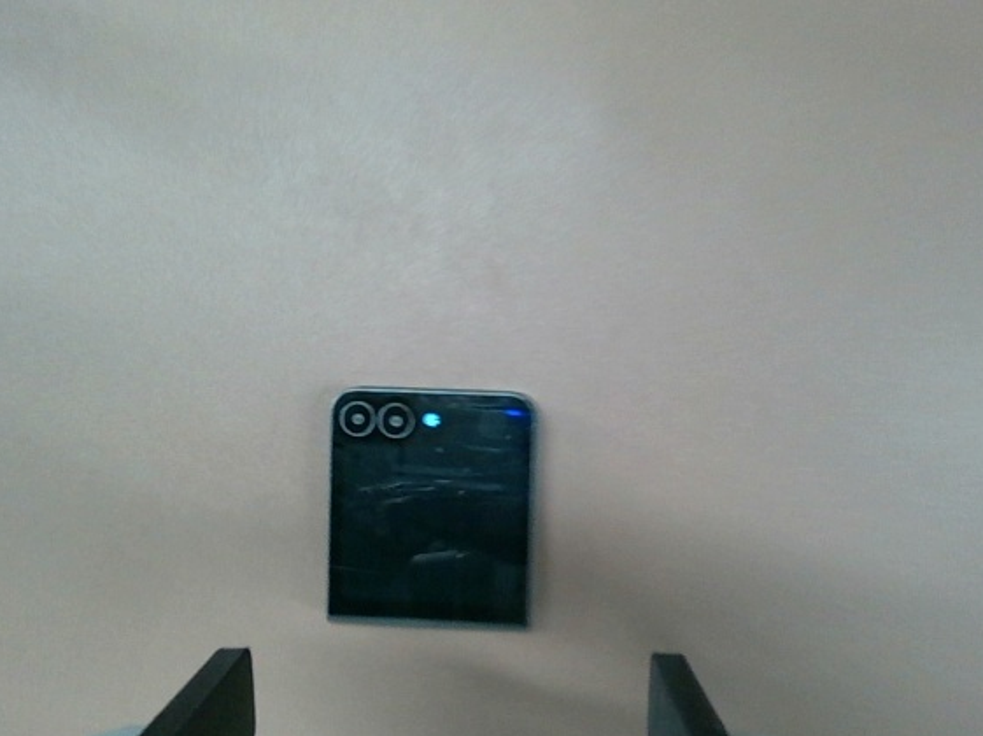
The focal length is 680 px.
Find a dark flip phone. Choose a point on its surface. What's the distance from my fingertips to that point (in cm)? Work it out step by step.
Where the fingertips would meet: at (457, 670), depth ≈ 16.4 cm
Dark flip phone: at (430, 507), depth ≈ 24.6 cm
Forward = object depth − fingertip depth = 24.6 − 16.4 = 8.2 cm
Right of the fingertips ≈ -1.5 cm
Down from the fingertips ≈ -2.9 cm
Total distance = √(forward² + right² + down²) = √(8.2² + (-1.5)² + (-2.9)²) = 8.8 cm
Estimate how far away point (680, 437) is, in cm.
24.5
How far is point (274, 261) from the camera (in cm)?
24.8
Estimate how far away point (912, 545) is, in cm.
24.4
